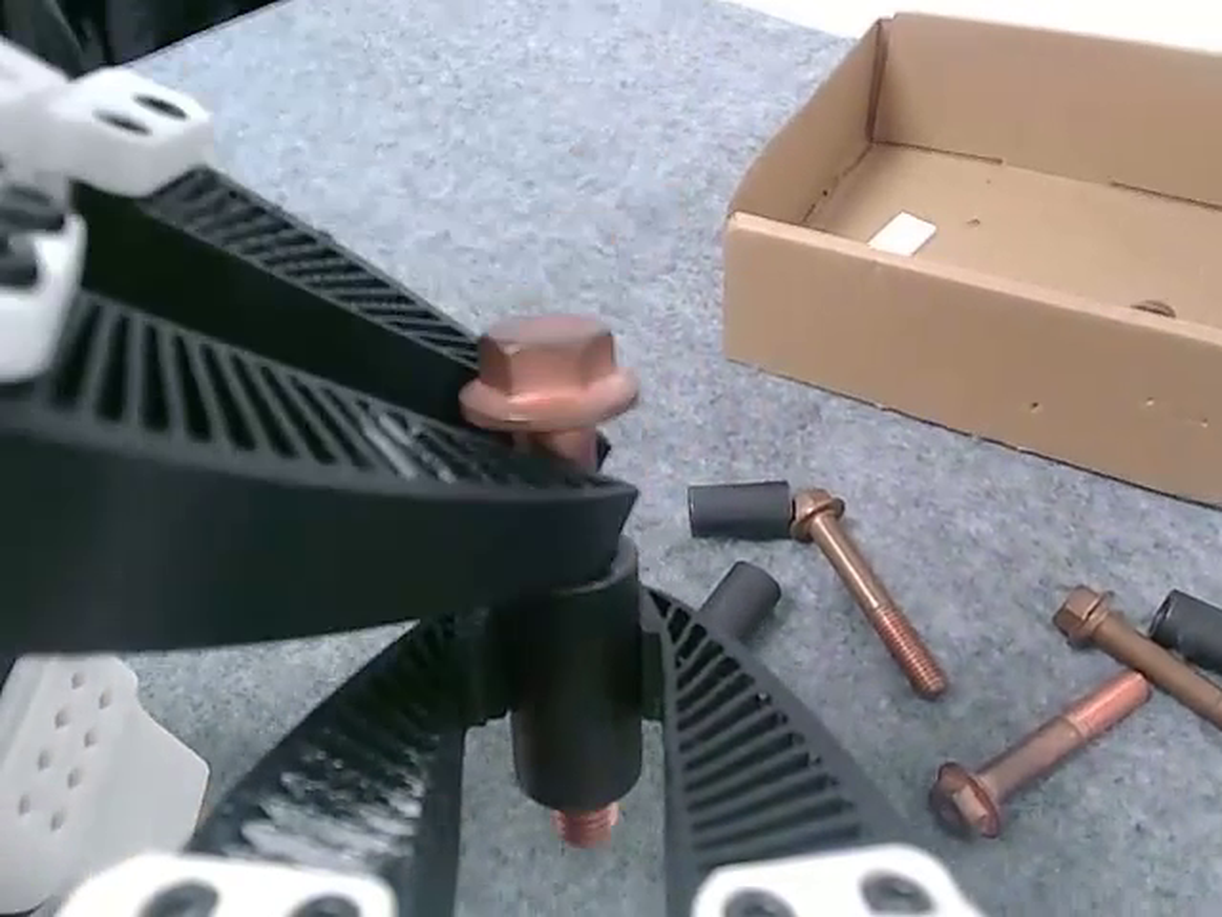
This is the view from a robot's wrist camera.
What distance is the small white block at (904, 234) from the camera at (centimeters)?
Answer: 39.3 centimeters
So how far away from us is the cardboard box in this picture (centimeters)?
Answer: 38.9 centimeters
